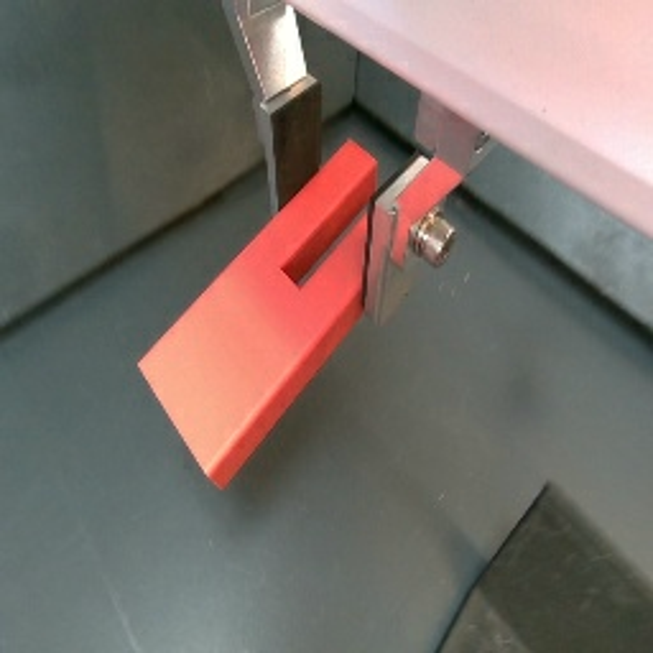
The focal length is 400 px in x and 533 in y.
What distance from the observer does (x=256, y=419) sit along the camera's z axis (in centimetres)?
11.9

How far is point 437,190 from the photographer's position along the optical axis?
0.365 ft

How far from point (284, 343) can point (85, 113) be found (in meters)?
0.158

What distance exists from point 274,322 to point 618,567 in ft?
0.411

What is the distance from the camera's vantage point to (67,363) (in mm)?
191

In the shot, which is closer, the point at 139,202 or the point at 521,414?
the point at 521,414

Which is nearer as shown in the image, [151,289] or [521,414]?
[521,414]

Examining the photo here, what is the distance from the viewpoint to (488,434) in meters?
0.186

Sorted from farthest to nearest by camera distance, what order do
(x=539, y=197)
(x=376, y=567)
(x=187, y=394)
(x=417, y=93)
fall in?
(x=417, y=93)
(x=539, y=197)
(x=376, y=567)
(x=187, y=394)

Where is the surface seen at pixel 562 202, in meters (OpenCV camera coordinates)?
(0.141, -0.054, 0.228)

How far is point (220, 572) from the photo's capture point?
0.153 meters

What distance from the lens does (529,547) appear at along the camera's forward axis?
13.9cm

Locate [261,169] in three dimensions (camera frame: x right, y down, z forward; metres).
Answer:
(-0.038, -0.079, 0.266)

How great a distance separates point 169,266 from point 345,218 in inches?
4.61

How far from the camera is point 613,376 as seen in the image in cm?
20.5

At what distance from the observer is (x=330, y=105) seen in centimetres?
28.4

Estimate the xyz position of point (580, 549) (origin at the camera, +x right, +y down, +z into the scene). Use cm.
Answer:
(8.7, 5.6, 13.2)

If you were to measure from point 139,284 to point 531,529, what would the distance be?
0.663 feet

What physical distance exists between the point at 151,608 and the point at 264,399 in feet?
0.266

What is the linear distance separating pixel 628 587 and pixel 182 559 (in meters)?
0.154

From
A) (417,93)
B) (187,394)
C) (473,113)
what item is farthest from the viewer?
(417,93)

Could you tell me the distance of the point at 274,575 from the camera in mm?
154

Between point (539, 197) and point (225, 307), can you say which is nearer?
point (225, 307)
